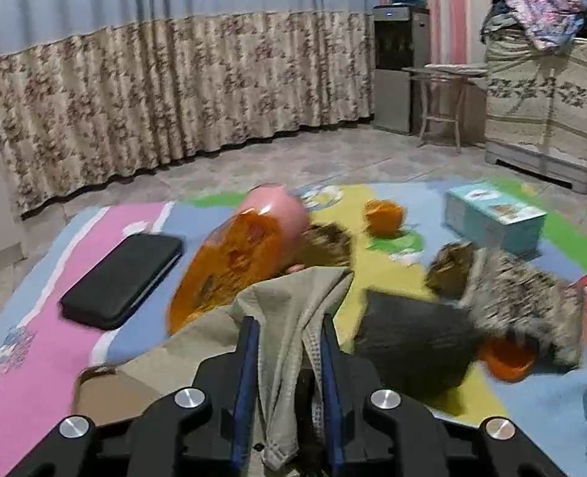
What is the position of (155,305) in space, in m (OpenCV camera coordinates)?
(-0.127, 0.062, 0.328)

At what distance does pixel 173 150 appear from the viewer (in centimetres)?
229.6

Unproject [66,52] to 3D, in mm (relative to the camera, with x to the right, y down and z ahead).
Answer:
(-1260, -1039, 1643)

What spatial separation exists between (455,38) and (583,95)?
1.232 metres

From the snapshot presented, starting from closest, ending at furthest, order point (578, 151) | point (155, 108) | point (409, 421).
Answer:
point (409, 421) < point (578, 151) < point (155, 108)

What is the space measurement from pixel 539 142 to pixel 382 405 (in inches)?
88.99

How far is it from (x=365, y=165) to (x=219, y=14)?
1.356m

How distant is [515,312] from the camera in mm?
247

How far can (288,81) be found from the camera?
2.597 meters

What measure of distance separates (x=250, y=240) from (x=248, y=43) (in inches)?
94.59

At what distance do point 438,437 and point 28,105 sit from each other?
230.5 cm

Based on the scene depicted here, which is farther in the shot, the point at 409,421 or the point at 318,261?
the point at 318,261

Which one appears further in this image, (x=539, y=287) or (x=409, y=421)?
(x=539, y=287)

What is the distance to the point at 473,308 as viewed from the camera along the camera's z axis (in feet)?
0.839

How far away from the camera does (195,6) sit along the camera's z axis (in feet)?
6.520

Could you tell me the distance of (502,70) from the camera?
179.6 cm

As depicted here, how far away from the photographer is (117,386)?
9.40 inches

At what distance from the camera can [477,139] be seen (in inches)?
94.91

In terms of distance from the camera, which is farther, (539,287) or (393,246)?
(393,246)

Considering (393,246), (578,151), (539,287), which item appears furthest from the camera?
(578,151)

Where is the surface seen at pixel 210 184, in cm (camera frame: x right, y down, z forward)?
(-44.9, -28.9, 199.2)

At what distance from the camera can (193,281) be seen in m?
0.301

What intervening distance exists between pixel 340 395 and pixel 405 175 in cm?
201.1
